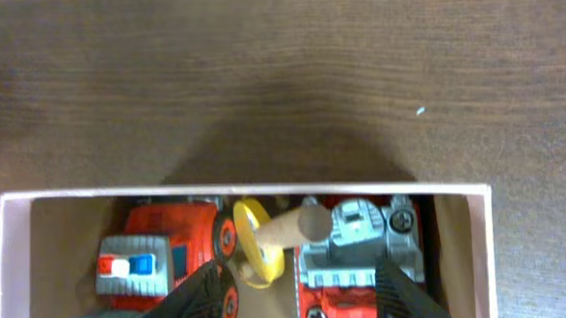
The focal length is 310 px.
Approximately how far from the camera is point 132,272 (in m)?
0.152

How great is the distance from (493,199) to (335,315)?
0.405 ft

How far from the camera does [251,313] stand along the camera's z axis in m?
0.211

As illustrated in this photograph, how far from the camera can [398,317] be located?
75mm

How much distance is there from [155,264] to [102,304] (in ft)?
0.135

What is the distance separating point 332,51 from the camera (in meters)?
0.212

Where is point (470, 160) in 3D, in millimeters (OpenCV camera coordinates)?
(114, 1, 188)

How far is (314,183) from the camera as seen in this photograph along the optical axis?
209 millimetres

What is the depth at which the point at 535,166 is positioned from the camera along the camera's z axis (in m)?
0.179

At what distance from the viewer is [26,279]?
13.7cm

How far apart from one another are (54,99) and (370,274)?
0.283 metres

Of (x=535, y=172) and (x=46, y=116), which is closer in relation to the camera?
(x=535, y=172)

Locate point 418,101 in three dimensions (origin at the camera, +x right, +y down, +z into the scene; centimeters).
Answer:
(8.6, -3.6, 19.7)

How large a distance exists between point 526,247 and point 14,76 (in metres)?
0.409

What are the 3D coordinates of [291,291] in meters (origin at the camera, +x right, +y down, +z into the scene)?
(0.006, 0.088, 0.206)

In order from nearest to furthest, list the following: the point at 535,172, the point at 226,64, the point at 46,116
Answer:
1. the point at 535,172
2. the point at 226,64
3. the point at 46,116

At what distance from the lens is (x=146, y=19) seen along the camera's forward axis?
0.249 metres

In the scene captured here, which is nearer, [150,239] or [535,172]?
[150,239]

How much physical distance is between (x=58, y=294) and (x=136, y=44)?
0.185 m

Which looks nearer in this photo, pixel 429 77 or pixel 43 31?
pixel 429 77

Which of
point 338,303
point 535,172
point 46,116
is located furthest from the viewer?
point 46,116

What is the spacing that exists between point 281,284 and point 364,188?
0.419 ft

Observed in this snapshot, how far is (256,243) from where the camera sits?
0.177 m
